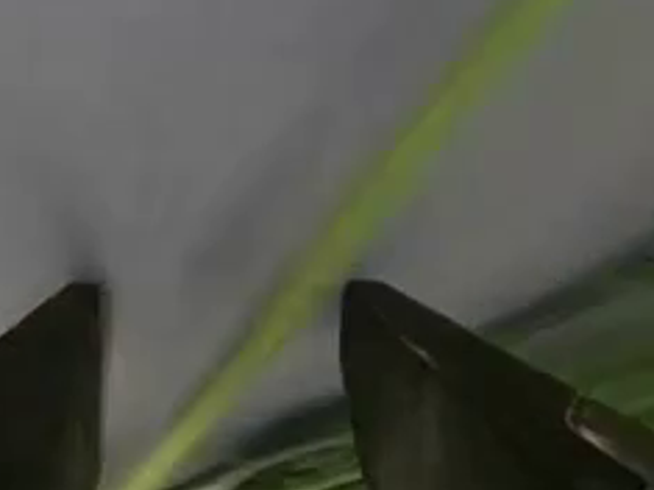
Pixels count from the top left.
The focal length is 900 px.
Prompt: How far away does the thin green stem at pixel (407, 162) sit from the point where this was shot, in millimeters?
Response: 106 millimeters.

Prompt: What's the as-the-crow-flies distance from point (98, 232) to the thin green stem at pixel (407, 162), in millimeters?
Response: 36 millimeters.

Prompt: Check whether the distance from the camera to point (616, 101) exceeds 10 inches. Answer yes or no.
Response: No.

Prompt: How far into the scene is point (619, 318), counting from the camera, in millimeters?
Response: 129 millimeters.

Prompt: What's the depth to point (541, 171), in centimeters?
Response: 11.2 centimeters.

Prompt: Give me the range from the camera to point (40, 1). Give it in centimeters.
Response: 8.3 centimeters.

